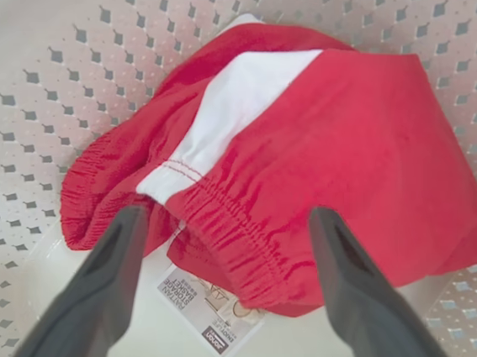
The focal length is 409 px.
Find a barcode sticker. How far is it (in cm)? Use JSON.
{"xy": [212, 311], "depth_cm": 23.8}
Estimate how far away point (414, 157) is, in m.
0.161
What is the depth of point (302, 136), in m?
0.149
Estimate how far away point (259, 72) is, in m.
0.163
